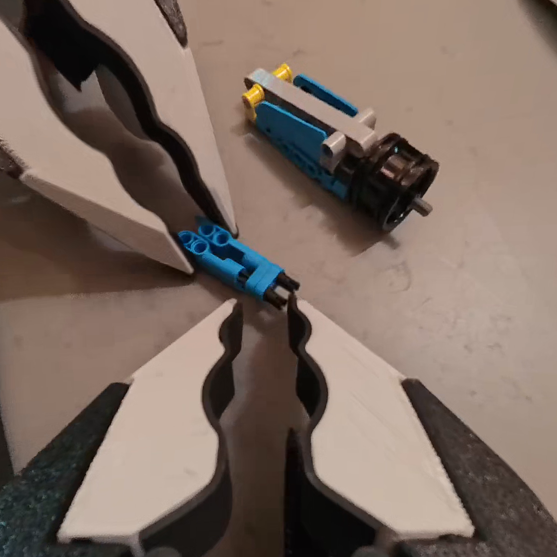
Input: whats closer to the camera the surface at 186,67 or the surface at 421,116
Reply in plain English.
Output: The closer one is the surface at 186,67.
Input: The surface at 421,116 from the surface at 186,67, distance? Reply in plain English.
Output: Approximately 11.1 centimeters.
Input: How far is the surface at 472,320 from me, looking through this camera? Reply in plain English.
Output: 16.0 centimeters.
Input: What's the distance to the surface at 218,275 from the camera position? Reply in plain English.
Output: That's 16.1 centimeters.
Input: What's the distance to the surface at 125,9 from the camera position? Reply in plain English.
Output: I'd estimate 13.6 centimeters.
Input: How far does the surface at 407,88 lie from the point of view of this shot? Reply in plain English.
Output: 20.8 centimeters from the camera.
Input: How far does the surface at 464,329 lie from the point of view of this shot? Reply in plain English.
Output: About 15.8 centimeters from the camera.
